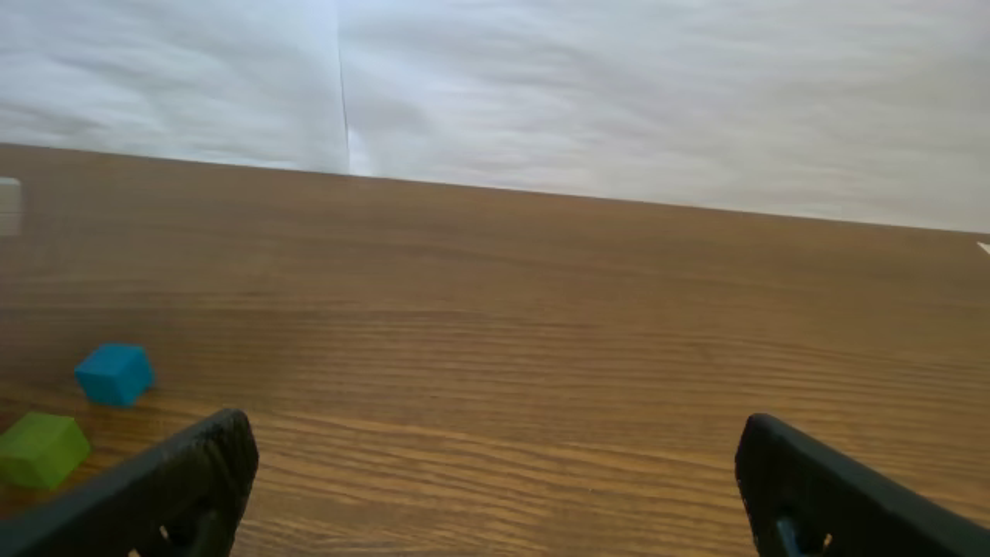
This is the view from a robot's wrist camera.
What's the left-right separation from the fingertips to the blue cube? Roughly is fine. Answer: 23 centimeters to the left
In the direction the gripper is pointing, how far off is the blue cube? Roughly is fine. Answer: 16 centimeters
